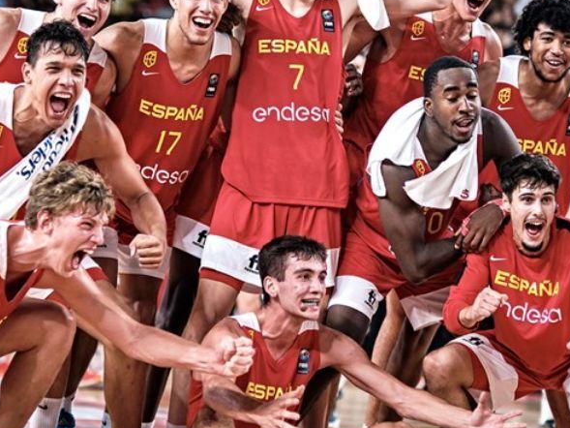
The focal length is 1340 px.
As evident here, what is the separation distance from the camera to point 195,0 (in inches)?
247

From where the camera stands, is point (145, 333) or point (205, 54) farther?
point (205, 54)

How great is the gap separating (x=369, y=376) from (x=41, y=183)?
1588mm

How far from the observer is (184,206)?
22.3 feet

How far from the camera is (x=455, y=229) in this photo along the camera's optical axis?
6526mm

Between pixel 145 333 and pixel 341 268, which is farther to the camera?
pixel 341 268

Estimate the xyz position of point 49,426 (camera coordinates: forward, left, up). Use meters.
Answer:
(6.50, 1.14, -1.03)

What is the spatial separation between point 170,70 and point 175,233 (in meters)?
0.85

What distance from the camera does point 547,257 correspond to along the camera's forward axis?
19.6 ft

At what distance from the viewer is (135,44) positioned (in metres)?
6.56

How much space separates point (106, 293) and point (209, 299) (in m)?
0.62

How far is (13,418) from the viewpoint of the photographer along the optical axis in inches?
222

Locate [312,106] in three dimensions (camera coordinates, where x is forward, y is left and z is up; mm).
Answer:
(6456, -131, 520)

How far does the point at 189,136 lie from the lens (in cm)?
659

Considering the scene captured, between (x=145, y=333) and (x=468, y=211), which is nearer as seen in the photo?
(x=145, y=333)

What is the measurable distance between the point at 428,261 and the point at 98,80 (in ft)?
5.90

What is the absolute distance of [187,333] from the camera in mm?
6240

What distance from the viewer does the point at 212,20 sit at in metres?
6.29

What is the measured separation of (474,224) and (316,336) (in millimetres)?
943

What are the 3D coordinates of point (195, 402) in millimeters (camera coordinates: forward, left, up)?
(5617, 374, -791)

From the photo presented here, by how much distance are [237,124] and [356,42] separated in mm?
778
